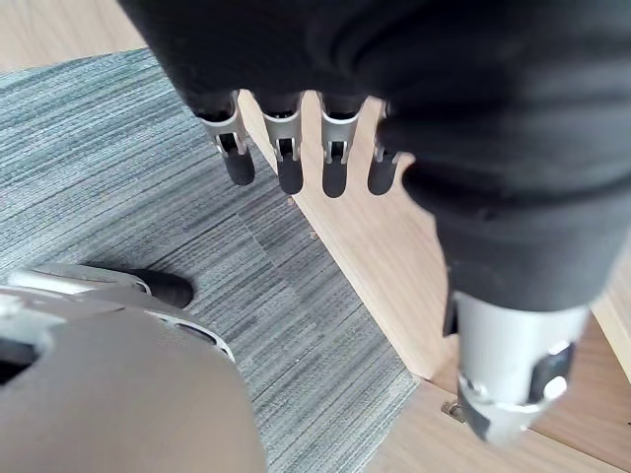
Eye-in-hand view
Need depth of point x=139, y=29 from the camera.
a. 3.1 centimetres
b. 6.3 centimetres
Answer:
b
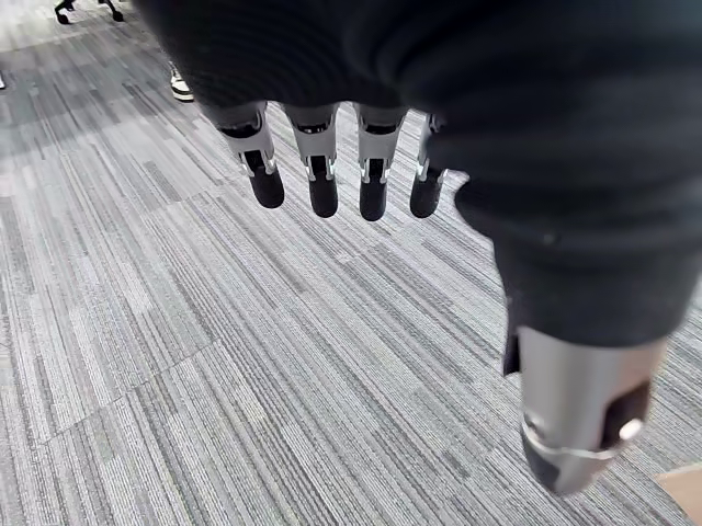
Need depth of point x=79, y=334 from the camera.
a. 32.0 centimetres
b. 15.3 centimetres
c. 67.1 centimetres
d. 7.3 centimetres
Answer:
c
